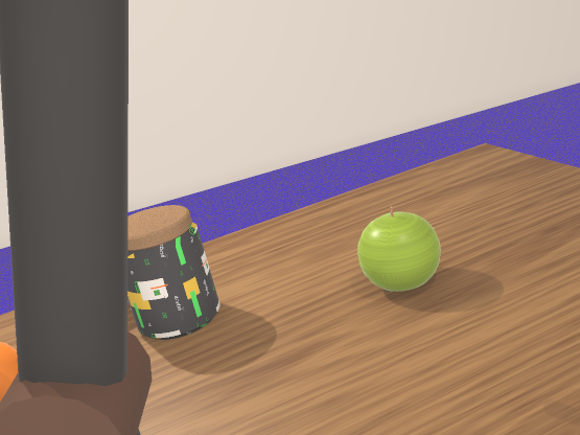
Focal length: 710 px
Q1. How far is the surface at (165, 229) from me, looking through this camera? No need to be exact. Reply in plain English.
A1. The depth is 68cm.

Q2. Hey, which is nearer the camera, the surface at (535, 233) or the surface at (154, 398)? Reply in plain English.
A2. The surface at (154, 398), by the look of it.

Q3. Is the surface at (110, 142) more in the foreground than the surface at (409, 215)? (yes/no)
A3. Yes.

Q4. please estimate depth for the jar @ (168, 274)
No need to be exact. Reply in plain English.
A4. I'd estimate 69cm.

